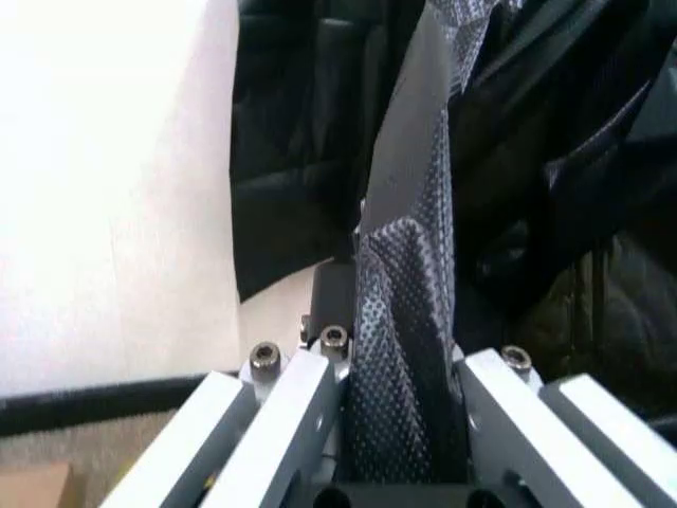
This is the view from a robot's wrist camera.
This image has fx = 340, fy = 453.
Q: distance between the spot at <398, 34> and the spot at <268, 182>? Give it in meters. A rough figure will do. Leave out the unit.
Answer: 0.19
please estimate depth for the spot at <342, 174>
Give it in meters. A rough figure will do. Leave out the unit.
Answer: 0.47
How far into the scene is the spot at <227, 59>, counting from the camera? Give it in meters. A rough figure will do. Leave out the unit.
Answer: 0.37
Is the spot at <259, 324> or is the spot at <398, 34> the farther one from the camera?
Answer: spot at <259, 324>
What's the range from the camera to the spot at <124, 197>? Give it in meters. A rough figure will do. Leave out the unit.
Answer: 0.39
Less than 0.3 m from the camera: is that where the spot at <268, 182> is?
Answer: no
